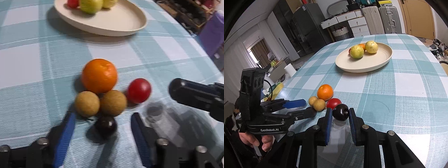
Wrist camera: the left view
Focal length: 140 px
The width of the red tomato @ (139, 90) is 1.1 in.
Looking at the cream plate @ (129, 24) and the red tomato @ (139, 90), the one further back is the cream plate.
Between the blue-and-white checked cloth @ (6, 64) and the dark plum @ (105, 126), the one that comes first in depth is the dark plum.
